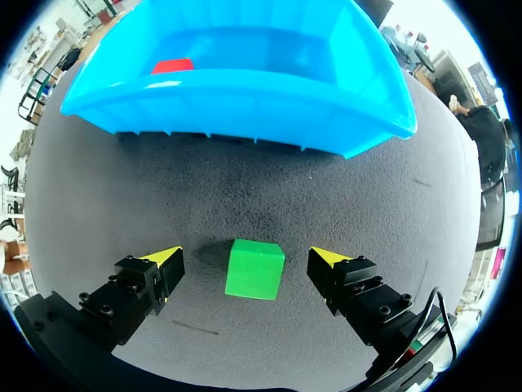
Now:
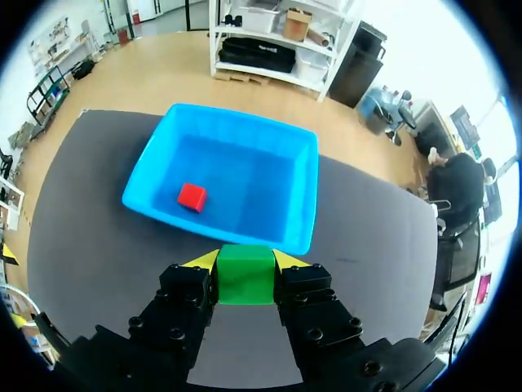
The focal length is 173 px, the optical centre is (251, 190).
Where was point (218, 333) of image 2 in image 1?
[236, 324]
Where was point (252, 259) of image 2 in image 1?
moved
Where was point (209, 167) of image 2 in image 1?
[201, 53]
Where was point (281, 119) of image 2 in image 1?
hidden
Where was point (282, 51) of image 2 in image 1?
out of view
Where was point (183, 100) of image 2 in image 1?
hidden
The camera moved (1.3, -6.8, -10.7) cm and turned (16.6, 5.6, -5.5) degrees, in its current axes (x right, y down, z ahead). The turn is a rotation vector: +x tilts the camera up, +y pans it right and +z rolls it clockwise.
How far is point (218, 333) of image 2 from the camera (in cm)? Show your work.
In image 1: (236, 324)
Lens distortion: too large to triangulate
Estimated depth ≈ 18.1 cm
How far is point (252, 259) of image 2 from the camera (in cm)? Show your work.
In image 1: it moved, so can't triangulate
Estimated depth ≈ 9.2 cm
